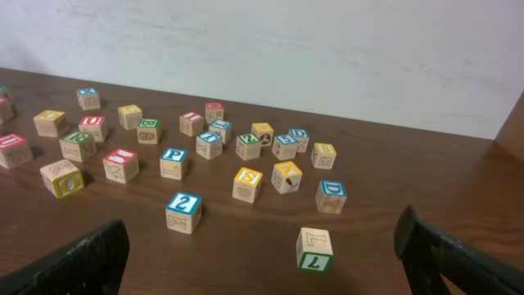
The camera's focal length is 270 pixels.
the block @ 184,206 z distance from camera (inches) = 11
